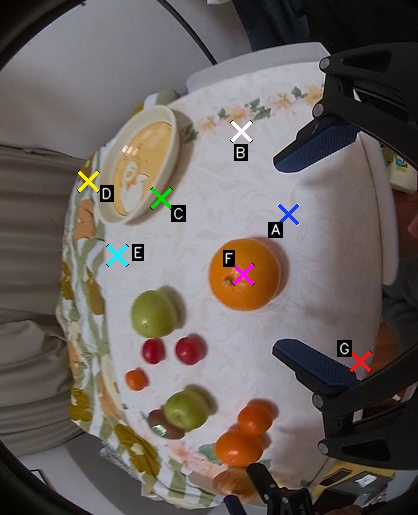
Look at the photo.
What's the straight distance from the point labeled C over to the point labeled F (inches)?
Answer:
The distance is about 6.7 in.
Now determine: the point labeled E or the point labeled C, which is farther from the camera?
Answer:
The point labeled E sits farther back.
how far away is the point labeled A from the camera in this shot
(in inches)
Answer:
6.5 in from the camera.
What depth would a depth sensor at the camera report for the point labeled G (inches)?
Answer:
I'd say 4.7 in.
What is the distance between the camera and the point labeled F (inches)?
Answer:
Depth: 5.4 in.
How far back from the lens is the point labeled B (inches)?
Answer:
Estimated at 7.6 in.
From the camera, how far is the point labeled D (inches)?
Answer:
Close to 31.1 in.
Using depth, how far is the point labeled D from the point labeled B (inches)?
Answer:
Approximately 37.2 in.
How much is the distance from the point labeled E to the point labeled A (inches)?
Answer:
Straight line: 10.5 in.
